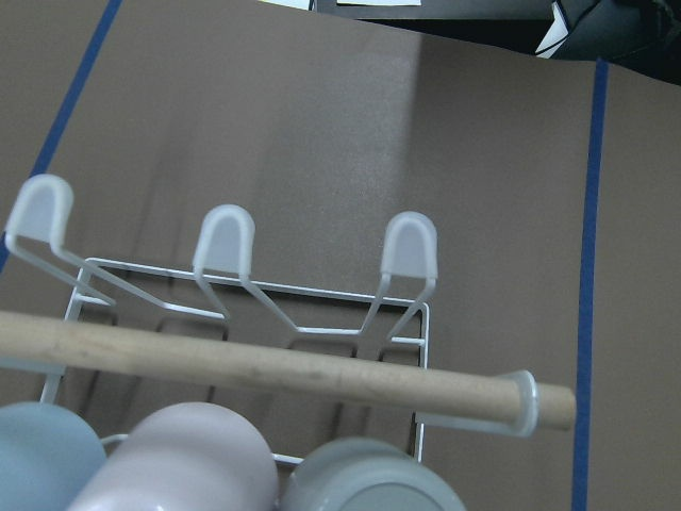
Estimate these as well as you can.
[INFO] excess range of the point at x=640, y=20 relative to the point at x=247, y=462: 306 millimeters.
